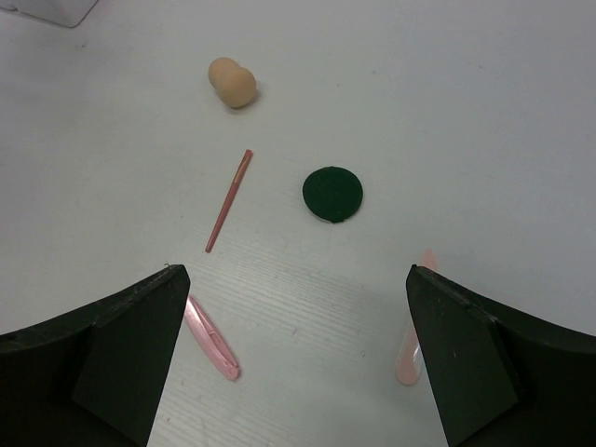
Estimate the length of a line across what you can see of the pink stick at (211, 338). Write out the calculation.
True span ≈ 1.8 cm
Edge pixels: (199, 346), (219, 333)
Apparent span = √((219 − 199)² + (346 − 333)²) = 24 px
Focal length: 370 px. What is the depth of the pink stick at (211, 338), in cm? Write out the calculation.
Depth = focal length × true span / apparent span = 370 × 1.8 / 24 = 27.8 cm
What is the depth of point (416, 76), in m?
0.362
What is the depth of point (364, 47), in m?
0.382
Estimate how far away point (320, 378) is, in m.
0.269
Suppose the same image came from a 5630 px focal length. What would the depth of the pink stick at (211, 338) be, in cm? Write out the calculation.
Depth = focal length × true span / apparent span = 5630 × 1.8 / 24 = 422.2 cm
